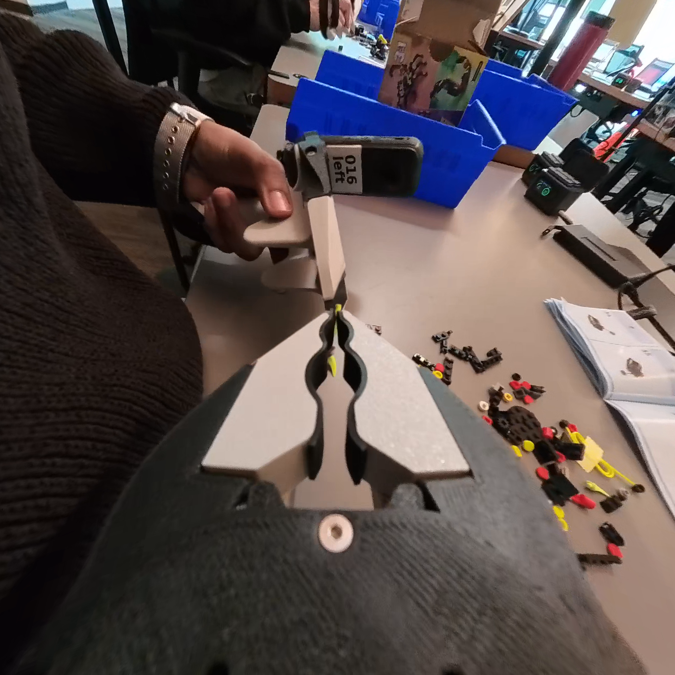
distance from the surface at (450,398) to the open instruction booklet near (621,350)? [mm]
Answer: 364mm
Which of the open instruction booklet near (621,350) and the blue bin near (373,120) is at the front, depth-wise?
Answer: the open instruction booklet
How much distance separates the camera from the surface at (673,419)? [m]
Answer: 0.277m
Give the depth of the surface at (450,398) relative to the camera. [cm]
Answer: 8.3cm
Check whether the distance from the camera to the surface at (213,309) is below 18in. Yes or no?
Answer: yes
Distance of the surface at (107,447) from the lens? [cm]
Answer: 11.6cm
